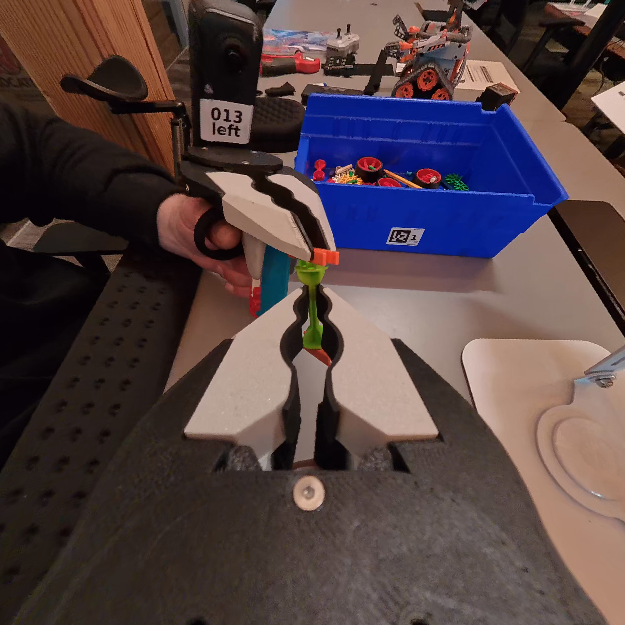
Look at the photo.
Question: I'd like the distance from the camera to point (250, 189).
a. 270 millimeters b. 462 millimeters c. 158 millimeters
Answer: c

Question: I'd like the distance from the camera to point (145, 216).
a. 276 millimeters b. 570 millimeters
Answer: a

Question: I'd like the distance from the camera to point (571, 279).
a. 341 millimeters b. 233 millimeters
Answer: a

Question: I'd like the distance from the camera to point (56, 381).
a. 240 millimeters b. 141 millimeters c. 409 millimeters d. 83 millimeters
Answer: a

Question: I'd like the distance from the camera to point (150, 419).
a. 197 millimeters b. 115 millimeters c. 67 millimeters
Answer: c

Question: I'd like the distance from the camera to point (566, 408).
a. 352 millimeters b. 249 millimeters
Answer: b

